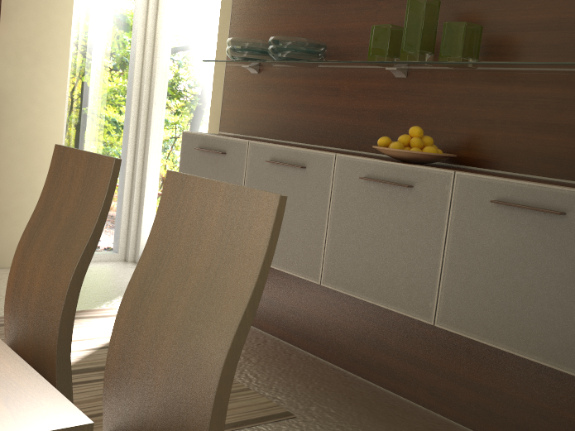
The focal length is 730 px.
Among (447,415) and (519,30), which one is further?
(447,415)

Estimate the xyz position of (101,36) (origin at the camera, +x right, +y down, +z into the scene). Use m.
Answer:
(-1.29, -1.24, 5.03)

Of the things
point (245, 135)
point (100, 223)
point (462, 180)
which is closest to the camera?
point (100, 223)

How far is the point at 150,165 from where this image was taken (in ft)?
17.3

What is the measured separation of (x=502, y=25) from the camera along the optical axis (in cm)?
288

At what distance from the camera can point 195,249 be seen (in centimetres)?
139

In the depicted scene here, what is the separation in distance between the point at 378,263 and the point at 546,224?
2.41ft

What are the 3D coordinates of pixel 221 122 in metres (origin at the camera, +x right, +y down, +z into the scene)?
(-0.39, -0.55, 4.33)

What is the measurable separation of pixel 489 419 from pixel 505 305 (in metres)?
0.68

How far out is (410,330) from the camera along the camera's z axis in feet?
10.6

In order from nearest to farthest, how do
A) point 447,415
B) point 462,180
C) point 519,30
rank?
point 462,180, point 519,30, point 447,415

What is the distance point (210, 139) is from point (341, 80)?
2.47 feet

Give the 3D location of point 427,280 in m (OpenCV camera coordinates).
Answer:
(0.51, 0.24, 2.72)

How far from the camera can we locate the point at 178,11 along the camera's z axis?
501cm

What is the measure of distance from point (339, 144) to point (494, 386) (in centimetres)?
133

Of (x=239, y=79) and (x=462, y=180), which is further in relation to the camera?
(x=239, y=79)

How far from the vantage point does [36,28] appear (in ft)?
15.1

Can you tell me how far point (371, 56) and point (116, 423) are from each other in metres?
2.11

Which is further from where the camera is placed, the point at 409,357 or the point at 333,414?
the point at 409,357

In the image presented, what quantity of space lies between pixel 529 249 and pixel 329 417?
107 cm

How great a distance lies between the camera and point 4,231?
4.71 metres

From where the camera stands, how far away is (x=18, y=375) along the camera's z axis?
916 millimetres

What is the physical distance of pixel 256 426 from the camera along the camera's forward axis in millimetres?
2773
